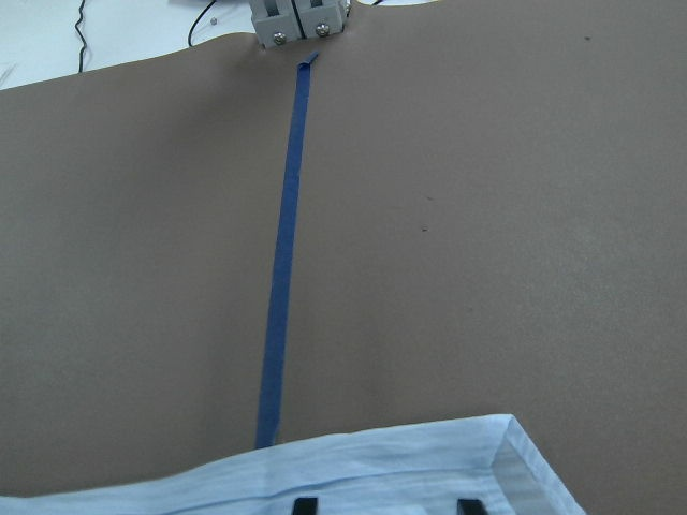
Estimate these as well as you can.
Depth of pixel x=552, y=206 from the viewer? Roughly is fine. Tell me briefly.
Estimated at 25 cm.
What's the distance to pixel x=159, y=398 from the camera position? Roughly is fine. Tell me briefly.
I'd say 23 cm.
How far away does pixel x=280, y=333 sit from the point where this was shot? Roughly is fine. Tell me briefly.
Looks like 24 cm.
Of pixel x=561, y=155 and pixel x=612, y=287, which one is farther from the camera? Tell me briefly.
The more distant is pixel x=561, y=155.
